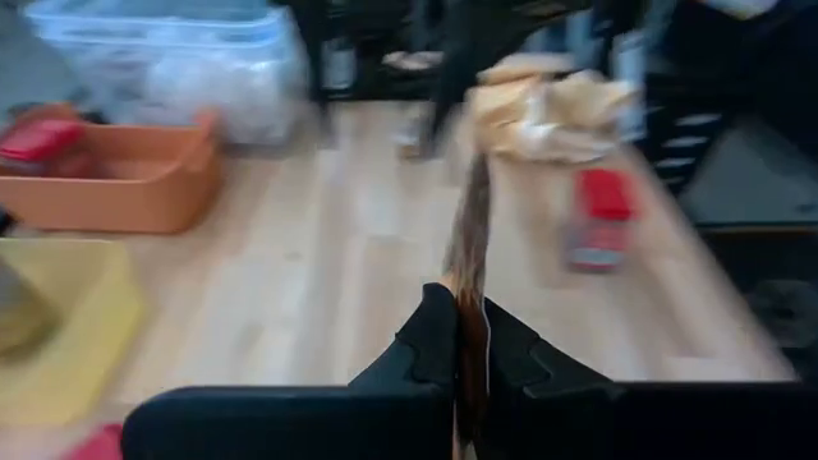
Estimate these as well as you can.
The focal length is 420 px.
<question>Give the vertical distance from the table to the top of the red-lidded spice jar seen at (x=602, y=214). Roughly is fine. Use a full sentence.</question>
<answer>Measured up from the table, the highest point of the red-lidded spice jar seen at (x=602, y=214) is at 8 centimeters.</answer>
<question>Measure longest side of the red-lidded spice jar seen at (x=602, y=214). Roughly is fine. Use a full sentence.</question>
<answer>The estimated length of the red-lidded spice jar seen at (x=602, y=214) is 10 centimeters.</answer>
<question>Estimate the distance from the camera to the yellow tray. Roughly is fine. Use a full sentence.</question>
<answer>The camera sees the yellow tray at a depth of 31 centimeters.</answer>
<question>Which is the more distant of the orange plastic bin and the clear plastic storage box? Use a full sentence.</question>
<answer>Between the orange plastic bin and the clear plastic storage box, the more distant from the lens is the clear plastic storage box.</answer>
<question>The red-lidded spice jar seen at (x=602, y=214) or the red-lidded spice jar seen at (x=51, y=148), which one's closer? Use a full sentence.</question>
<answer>Between the red-lidded spice jar seen at (x=602, y=214) and the red-lidded spice jar seen at (x=51, y=148), the nearer to the camera turns out to be the red-lidded spice jar seen at (x=602, y=214).</answer>
